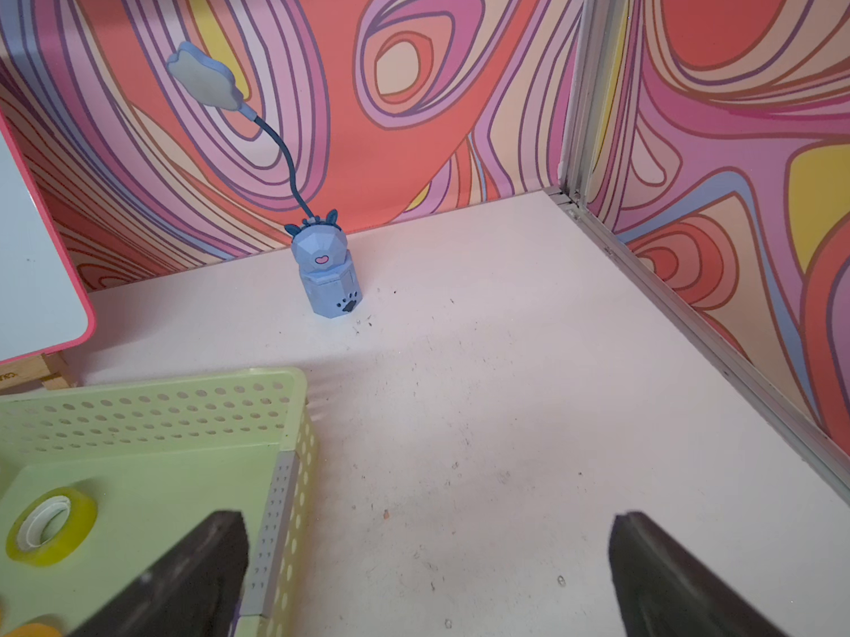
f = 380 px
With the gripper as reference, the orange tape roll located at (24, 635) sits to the left.
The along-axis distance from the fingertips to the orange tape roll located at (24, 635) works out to 7.2 cm.
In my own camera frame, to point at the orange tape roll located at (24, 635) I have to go down.
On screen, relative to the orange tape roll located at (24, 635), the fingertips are higher.
